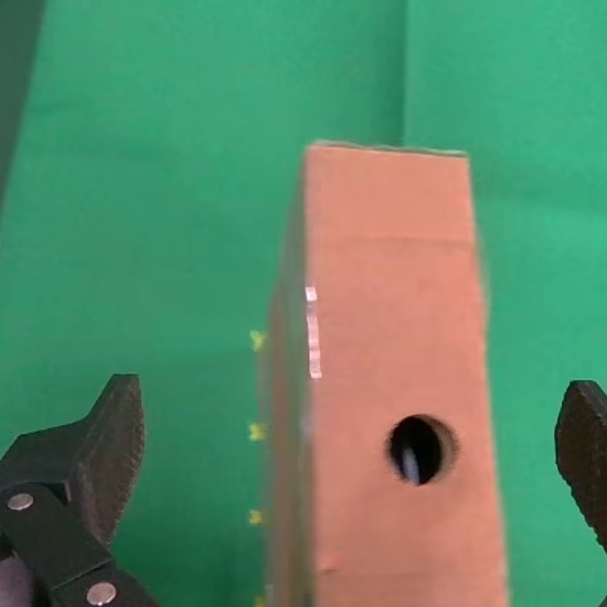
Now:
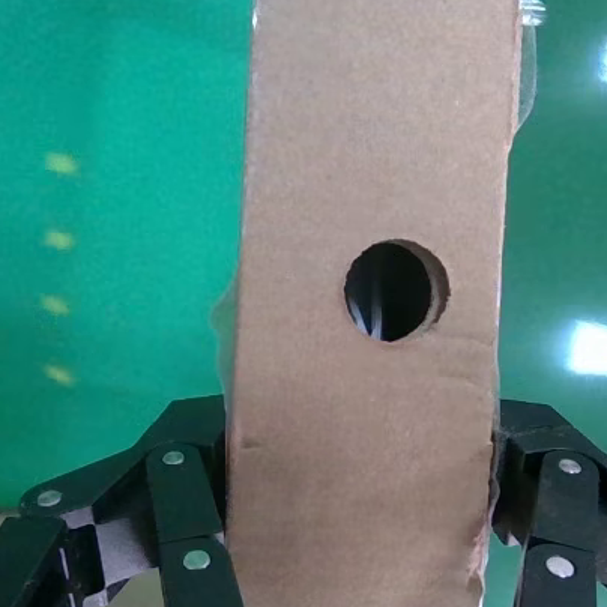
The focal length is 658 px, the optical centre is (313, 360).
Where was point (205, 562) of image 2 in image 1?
on the gripper
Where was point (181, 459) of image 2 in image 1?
on the gripper
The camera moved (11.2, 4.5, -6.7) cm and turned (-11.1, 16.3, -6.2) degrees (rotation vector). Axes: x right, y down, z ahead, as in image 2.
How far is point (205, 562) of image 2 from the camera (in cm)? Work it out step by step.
In image 1: it moves with the camera, so can't triangulate
Estimated depth ≈ 9.1 cm
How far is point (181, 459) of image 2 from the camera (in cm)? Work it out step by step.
In image 1: it moves with the camera, so can't triangulate
Estimated depth ≈ 11.8 cm
